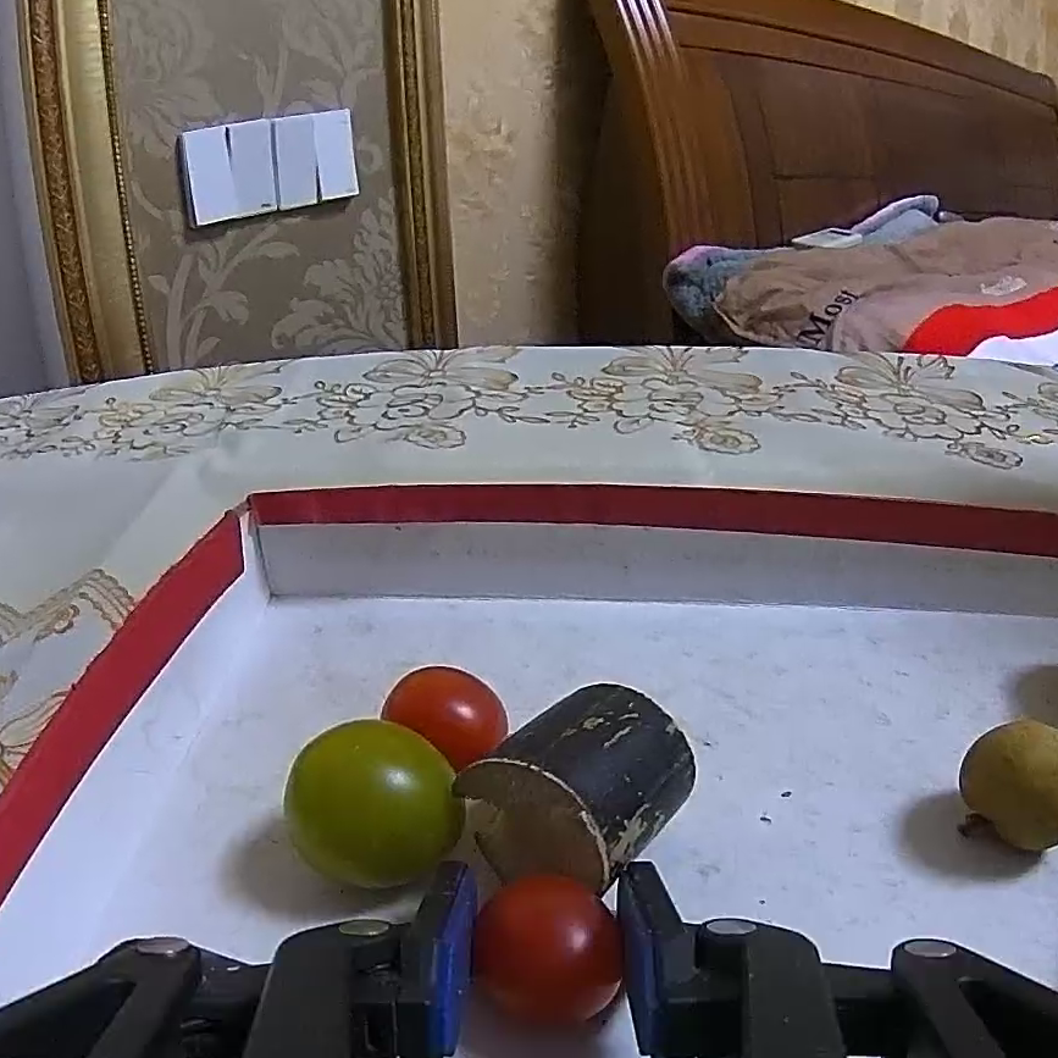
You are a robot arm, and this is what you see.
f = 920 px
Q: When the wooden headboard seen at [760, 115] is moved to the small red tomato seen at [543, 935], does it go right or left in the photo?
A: left
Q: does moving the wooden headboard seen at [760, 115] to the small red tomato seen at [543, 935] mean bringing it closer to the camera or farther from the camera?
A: closer
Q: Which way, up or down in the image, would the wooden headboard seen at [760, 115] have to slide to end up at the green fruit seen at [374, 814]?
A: down
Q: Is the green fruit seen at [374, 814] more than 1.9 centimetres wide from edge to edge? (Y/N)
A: Y
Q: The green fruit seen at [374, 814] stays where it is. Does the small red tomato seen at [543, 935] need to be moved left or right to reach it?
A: left
